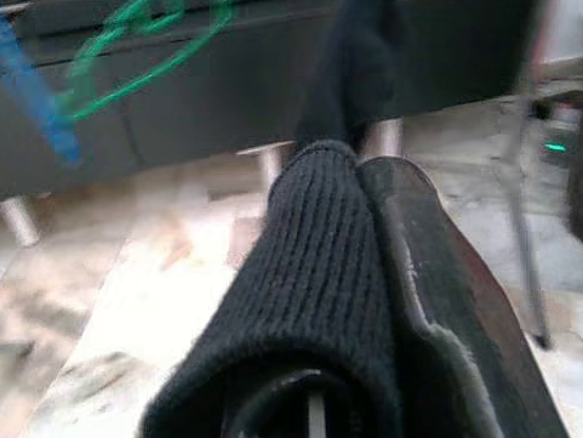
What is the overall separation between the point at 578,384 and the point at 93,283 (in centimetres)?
107.4

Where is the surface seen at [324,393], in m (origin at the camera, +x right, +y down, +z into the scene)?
(0.005, 0.025, 0.072)

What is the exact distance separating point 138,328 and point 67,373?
0.16m

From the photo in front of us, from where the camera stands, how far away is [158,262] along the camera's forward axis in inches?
48.54

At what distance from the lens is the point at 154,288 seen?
1.17 meters

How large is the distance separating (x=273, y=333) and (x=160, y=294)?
1.14m

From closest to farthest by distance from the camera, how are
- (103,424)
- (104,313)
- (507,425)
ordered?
(507,425), (103,424), (104,313)

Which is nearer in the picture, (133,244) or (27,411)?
(27,411)

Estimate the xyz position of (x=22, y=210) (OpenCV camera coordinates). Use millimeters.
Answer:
(-718, -23, 1302)

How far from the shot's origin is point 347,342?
72 mm

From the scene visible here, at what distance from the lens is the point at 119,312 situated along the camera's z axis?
44.11 inches

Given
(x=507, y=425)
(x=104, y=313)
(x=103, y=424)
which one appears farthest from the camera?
(x=104, y=313)

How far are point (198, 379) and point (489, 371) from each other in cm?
4.3

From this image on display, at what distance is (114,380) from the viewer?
3.256 feet

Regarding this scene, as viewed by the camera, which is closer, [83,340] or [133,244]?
[83,340]

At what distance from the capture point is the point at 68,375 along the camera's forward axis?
1008 mm

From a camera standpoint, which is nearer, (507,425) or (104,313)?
(507,425)

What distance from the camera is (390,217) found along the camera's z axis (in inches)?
2.77

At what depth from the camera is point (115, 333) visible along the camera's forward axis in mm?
1077

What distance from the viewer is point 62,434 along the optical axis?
91.6 cm

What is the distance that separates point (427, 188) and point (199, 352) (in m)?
0.05

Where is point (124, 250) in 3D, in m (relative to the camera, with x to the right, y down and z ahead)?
(-0.436, 0.081, 1.280)

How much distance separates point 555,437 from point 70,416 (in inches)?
41.08
